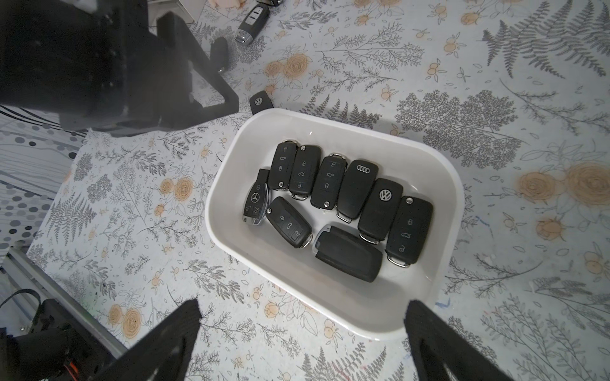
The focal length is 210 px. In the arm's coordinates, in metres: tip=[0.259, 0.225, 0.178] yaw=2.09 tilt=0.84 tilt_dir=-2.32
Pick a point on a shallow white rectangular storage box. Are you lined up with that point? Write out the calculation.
Shallow white rectangular storage box: at (367, 307)
Where the gripper would land if lowered straight down: (348, 286)
Offset right in the picture ~ 0.019 m
Offset up in the picture ~ -0.017 m
Picture right, in the arm's axes = (cos(yaw), sin(yaw)) = (cos(2.09), sin(2.09)) = (-0.496, 0.868)
Picture up, in the arm's axes = (-sin(yaw), cos(yaw)) = (-0.868, -0.496)
Move = offset right * picture right + offset up * picture up = 0.019 * (-0.496, 0.868) + (-0.017) * (-0.868, -0.496) = (0.005, 0.025) m
New position = tip + move = (0.259, 0.225) + (0.005, 0.025) = (0.264, 0.250) m
Length of the move = sqrt(0.005**2 + 0.025**2) = 0.025 m
Lined up (within 0.02 m)? 0.025 >= 0.02, so no
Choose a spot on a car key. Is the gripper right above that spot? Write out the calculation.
Car key: at (414, 215)
Where the gripper would land if lowered straight down: (348, 286)
Offset right in the picture ~ 0.074 m
Offset up in the picture ~ 0.067 m
Picture right, in the arm's axes = (cos(yaw), sin(yaw)) = (cos(2.09), sin(2.09)) = (-0.496, 0.868)
Picture up, in the arm's axes = (-sin(yaw), cos(yaw)) = (-0.868, -0.496)
Move = offset right * picture right + offset up * picture up = 0.074 * (-0.496, 0.868) + 0.067 * (-0.868, -0.496) = (-0.095, 0.031) m
New position = tip + move = (0.259, 0.225) + (-0.095, 0.031) = (0.164, 0.256) m
Length of the move = sqrt((-0.095)**2 + 0.031**2) = 0.100 m
Lined up (within 0.02 m)? 0.100 >= 0.02, so no
